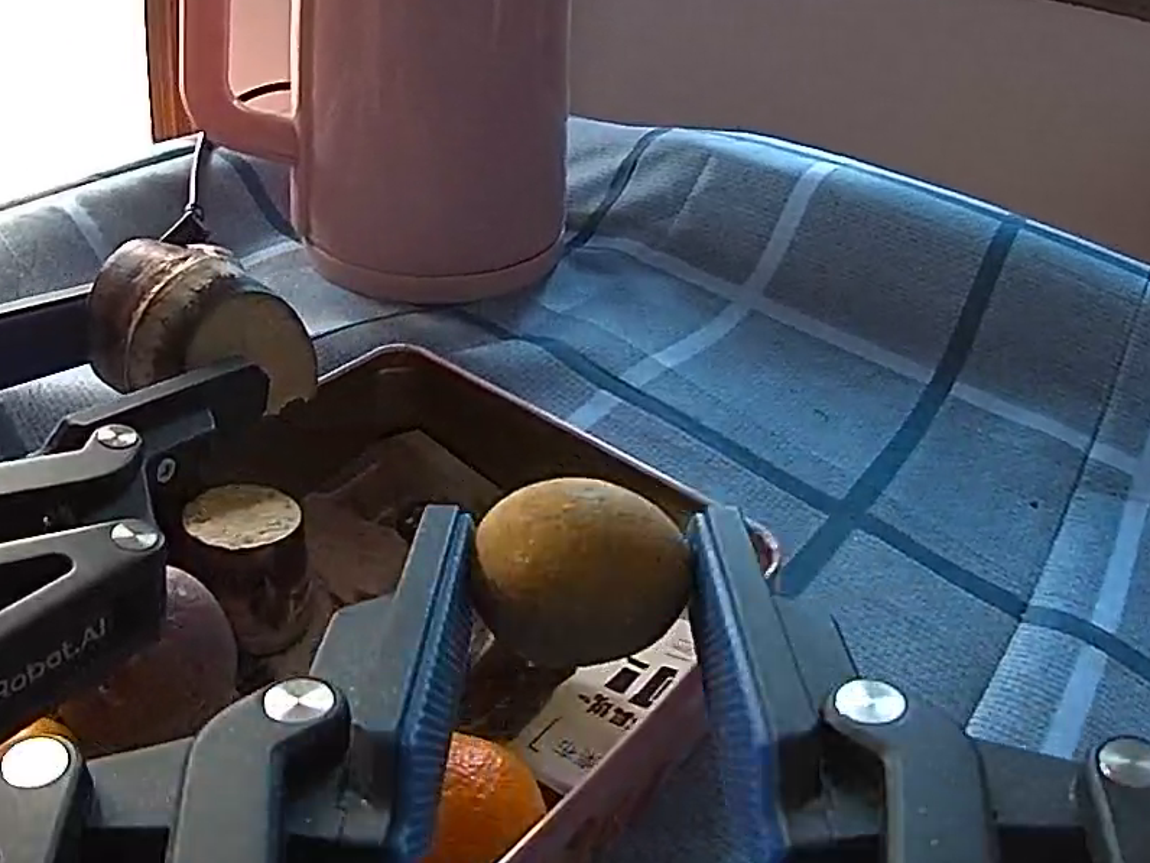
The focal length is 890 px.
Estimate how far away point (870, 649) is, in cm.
24.5
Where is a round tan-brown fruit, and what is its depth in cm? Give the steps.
Location: (582, 570)
Endpoints: (563, 479), (596, 662)
Apparent span = √((596 - 563)² + (662 - 479)²) = 186 px
Actual span ≈ 2.4 cm
Distance from the camera = focal length × actual span / apparent span = 890 × 2.4 / 186 = 11.5 cm
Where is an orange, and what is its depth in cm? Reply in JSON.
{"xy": [494, 804], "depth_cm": 15.5}
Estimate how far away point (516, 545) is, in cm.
10.7
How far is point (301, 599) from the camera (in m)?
0.229
